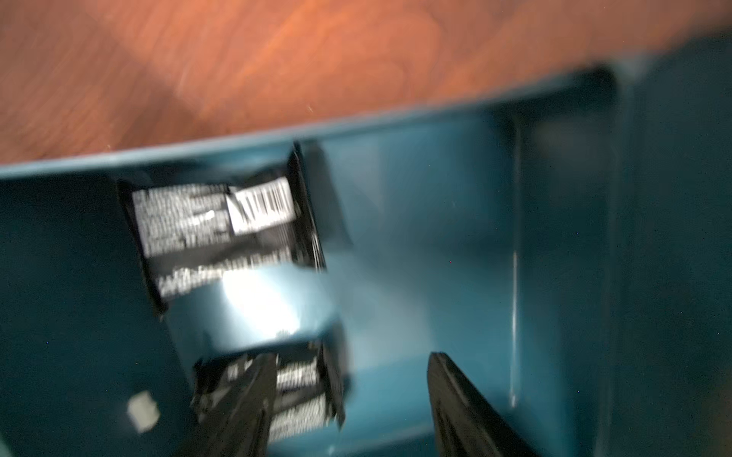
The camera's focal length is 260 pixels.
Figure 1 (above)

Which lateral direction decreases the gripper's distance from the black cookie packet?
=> Left
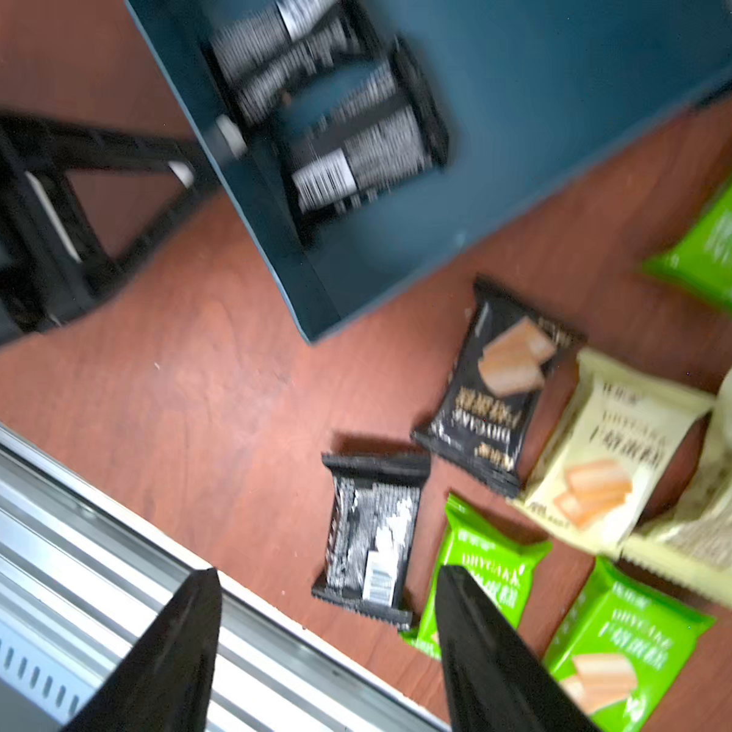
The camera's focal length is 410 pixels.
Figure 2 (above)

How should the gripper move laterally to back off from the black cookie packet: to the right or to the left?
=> Left
